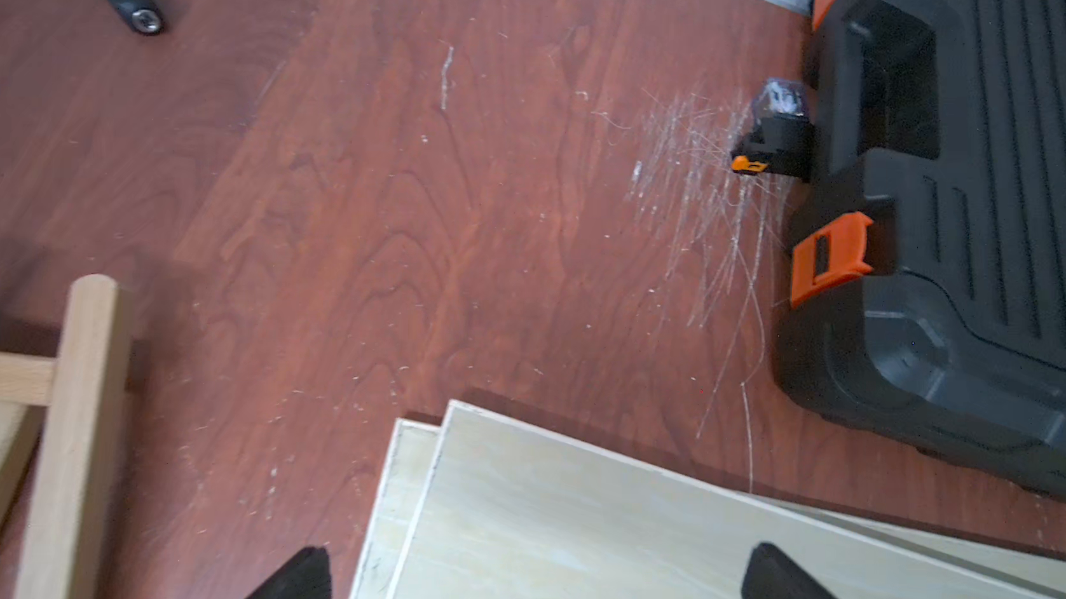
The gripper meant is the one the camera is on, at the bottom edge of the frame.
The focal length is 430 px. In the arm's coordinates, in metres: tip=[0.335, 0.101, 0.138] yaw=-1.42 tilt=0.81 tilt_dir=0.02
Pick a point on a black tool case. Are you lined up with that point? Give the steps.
Black tool case: pixel (995, 349)
Spot straight below the gripper: (506, 527)
Gap right in the picture: about 0.221 m
Gap up in the picture: about 0.077 m
Picture right, in the arm's axes = (cos(yaw), sin(yaw)) = (cos(-1.42), sin(-1.42)) = (0.150, -0.989)
Picture up, in the arm's axes = (-sin(yaw), cos(yaw)) = (0.989, 0.150)
Move = gap right * picture right + gap up * picture up = 0.221 * (0.150, -0.989) + 0.077 * (0.989, 0.150) = (0.109, -0.207) m
Target = tip + move = (0.335, 0.101) + (0.109, -0.207) = (0.444, -0.106) m
Length of the move = sqrt(0.109^2 + (-0.207)^2) = 0.234 m
Lined up (within 0.02 m)? 0.234 >= 0.02, so no
